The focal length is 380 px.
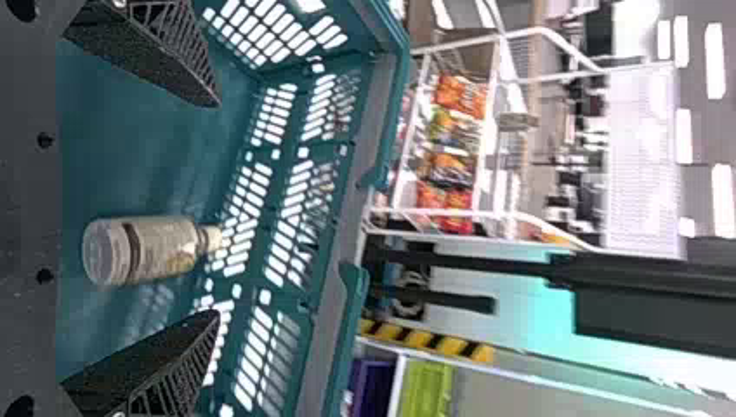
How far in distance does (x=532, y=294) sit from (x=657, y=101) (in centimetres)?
107.0

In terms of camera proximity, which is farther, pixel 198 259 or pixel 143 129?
pixel 198 259

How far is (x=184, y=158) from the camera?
0.456m

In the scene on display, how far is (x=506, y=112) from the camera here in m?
1.469

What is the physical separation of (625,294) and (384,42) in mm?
1098

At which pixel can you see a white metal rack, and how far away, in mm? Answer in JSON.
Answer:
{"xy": [417, 211], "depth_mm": 1204}

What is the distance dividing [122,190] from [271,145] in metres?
0.172

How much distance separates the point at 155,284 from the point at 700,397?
76.23 inches

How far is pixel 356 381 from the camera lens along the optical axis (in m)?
1.584

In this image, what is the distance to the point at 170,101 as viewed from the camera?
0.441 m

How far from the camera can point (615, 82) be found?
4.399ft

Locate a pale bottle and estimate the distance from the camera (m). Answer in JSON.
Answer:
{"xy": [160, 251], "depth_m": 0.382}

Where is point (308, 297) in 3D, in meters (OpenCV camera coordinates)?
(-0.066, 0.091, 0.377)

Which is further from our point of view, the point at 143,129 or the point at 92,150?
the point at 143,129

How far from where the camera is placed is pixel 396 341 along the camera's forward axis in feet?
6.988

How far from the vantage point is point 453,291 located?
2.143 m

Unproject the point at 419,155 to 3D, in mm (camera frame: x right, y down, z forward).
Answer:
(178, -201, 1476)

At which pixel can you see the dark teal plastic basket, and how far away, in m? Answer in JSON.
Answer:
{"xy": [138, 164], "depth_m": 0.410}

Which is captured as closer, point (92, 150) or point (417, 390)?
point (92, 150)

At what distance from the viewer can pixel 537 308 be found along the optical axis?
6.247ft
